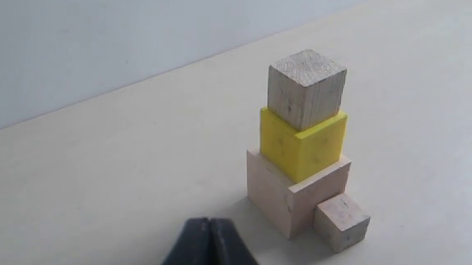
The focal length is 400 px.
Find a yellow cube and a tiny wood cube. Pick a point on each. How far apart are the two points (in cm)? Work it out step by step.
Yellow cube: at (303, 153), depth ≈ 35.2 cm
Tiny wood cube: at (342, 222), depth ≈ 38.7 cm
Gap across the image ≈ 8.1 cm
Depth gap = 38.7 - 35.2 = 3.5 cm
Distance = sqrt(gap across the image^2 + depth gap^2) = sqrt(8.1^2 + 3.5^2) = 8.8 cm
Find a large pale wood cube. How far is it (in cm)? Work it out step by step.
Pixel: (305, 81)
Edge pixels: (297, 130), (311, 50)
Size in pixels = sqrt((311 - 297)^2 + (130 - 50)^2) = 81 px
Real size ≈ 7.0 cm
Depth = focal length * real size / size in pixels = 400 * 7.0 / 81 = 34.6 cm
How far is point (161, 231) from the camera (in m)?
0.43
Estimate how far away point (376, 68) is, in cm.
64.6
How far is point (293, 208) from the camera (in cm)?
38.1
